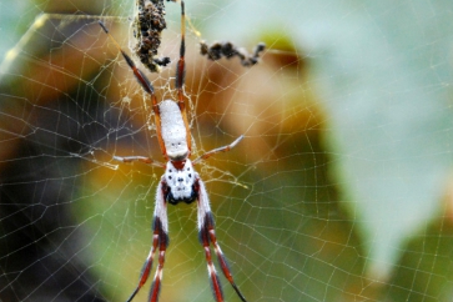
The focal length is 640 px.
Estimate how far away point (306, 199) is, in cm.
13.4
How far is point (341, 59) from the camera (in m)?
0.127
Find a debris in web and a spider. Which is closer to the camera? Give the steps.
Debris in web: at (232, 51), depth ≈ 12.6 cm
Spider: at (179, 191), depth ≈ 16.7 cm
Comparison: 12.6 < 16.7
Closer: debris in web
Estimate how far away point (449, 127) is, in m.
0.121
